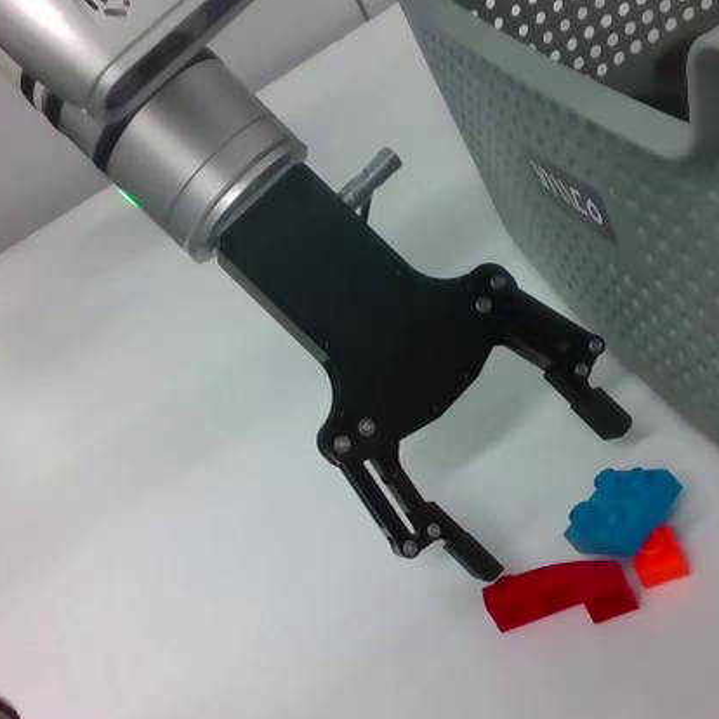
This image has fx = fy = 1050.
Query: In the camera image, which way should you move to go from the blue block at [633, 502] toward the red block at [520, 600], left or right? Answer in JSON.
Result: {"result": "left"}
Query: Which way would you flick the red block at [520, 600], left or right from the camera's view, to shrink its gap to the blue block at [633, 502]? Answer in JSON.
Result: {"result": "right"}
